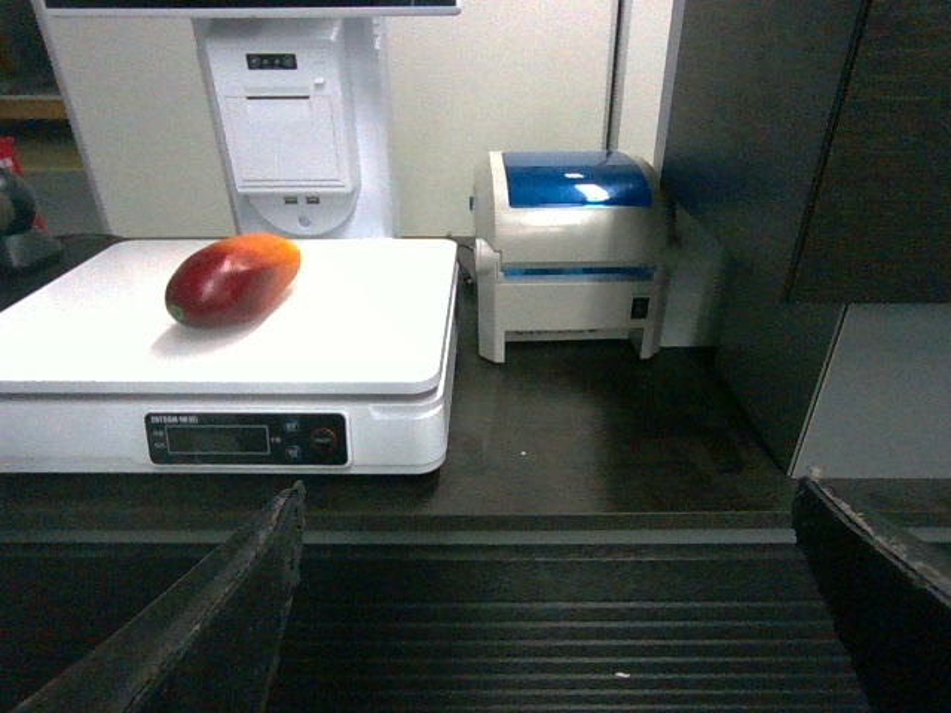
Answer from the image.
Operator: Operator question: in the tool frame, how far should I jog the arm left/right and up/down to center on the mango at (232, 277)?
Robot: 18.7 cm to the left and 8.0 cm down.
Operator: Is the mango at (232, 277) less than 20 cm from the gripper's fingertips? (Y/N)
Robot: N.
